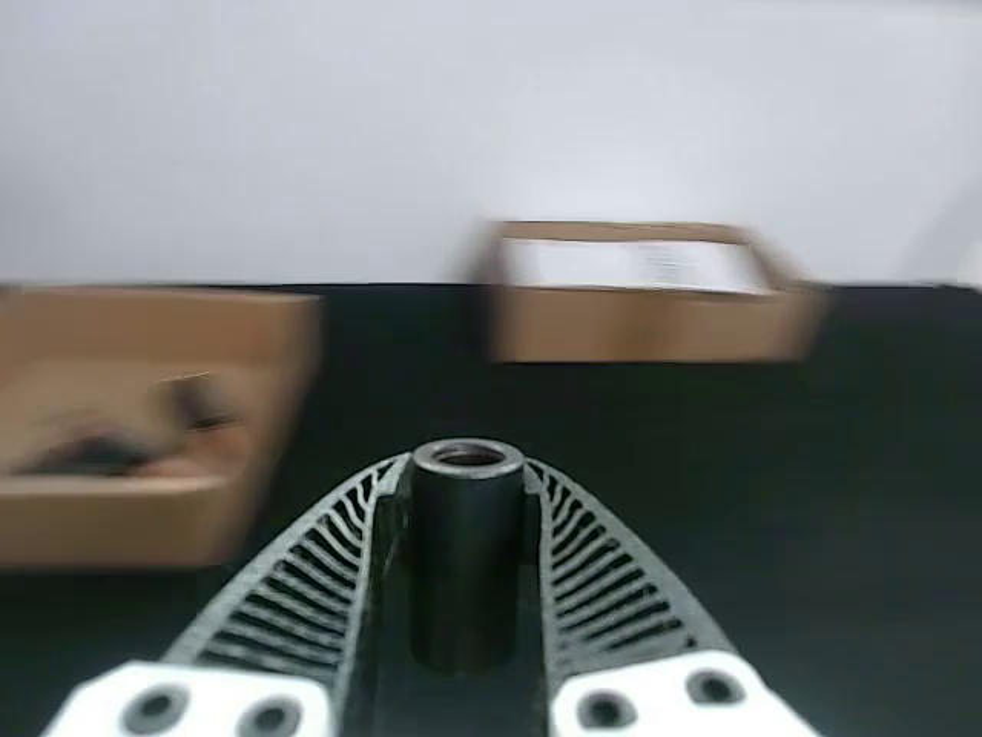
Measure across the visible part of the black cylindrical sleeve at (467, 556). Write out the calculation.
True size ≈ 2.0 cm
Opposite edges: (408, 553), (519, 560)
Size in the image = √((519 - 408)² + (560 - 553)²) = 111 px
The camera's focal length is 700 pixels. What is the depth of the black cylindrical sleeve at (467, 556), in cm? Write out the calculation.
Distance = focal length × true size / size in the image = 700 × 2.0 / 111 = 12.6 cm
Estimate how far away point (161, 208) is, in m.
0.462
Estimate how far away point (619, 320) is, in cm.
41.3
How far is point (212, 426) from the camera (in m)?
0.352
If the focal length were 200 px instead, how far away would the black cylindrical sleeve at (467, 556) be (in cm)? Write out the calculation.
Distance = focal length × true size / size in the image = 200 × 2.0 / 111 = 3.6 cm
